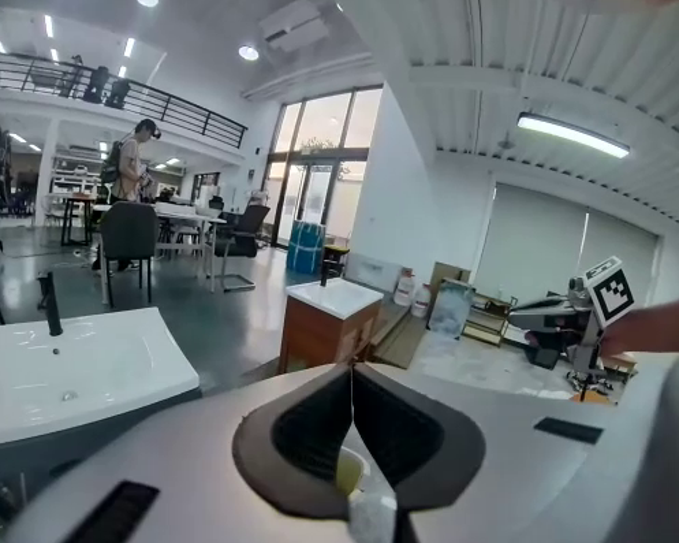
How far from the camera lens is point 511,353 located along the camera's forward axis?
2.356m

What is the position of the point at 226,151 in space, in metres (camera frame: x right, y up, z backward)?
(-3.405, 3.546, -5.219)

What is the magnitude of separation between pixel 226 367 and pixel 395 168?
3881mm

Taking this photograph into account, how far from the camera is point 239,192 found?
5.776 metres

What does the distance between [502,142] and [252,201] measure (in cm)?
569.7

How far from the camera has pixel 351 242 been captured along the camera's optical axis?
396.5 cm

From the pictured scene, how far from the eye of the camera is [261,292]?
7.498ft

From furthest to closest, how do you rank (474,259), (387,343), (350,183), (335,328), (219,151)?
1. (219,151)
2. (350,183)
3. (474,259)
4. (387,343)
5. (335,328)

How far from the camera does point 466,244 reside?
9.889 ft

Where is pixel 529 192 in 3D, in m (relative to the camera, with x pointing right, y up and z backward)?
(3.128, 1.306, -2.519)

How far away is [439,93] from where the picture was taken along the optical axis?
163.8cm

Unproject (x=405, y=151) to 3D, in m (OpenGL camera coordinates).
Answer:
(1.216, 2.266, -3.427)

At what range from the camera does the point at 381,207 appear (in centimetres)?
367.8

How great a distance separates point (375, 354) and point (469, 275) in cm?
219.7

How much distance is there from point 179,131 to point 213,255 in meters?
4.970

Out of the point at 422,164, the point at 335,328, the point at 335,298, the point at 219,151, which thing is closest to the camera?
the point at 335,328

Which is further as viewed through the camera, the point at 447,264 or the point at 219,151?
the point at 219,151

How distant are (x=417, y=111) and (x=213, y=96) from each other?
600.5 cm

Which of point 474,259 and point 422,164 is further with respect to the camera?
point 422,164

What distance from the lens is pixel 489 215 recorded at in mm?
2843

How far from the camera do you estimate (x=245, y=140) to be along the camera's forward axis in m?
5.627

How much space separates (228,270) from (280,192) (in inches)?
130.25
